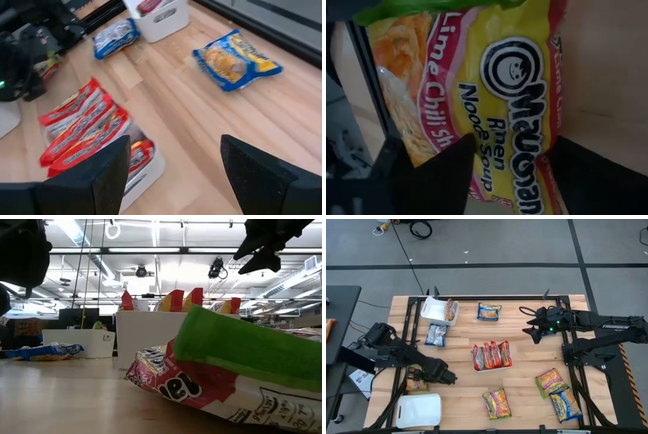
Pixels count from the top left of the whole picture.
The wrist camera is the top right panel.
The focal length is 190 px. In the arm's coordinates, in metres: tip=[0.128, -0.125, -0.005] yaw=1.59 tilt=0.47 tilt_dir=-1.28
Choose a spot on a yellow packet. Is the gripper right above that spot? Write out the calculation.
Yellow packet: at (507, 90)
Spot straight below the gripper: (513, 143)
Offset right in the image ~ 0.002 m
Offset up in the image ~ 0.038 m
Image right, in the arm's axes = (cos(yaw), sin(yaw)) = (cos(1.59), sin(1.59)) = (-0.019, 1.000)
Image up, in the arm's axes = (-sin(yaw), cos(yaw)) = (-1.000, -0.019)
Move = offset right * image right + offset up * image up = 0.002 * (-0.019, 1.000) + 0.038 * (-1.000, -0.019) = (-0.038, 0.001) m
Target = tip + move = (0.128, -0.125) + (-0.038, 0.001) = (0.090, -0.124) m
Distance to move = sqrt((-0.038)**2 + 0.001**2) = 0.038 m
Lined up (within 0.02 m)? 0.038 >= 0.02, so no
